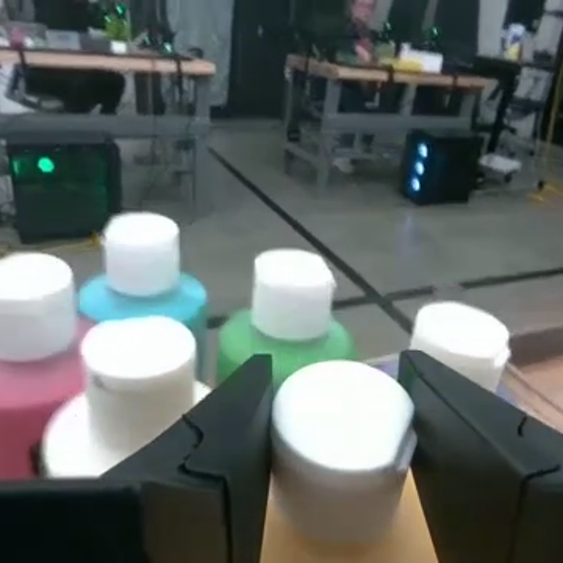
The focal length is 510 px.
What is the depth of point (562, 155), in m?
5.17
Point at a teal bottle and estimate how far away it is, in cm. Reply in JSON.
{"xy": [141, 288], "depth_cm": 18.8}
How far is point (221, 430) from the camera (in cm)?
7.0
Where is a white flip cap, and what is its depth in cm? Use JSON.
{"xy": [19, 286], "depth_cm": 14.3}
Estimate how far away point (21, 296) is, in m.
0.14
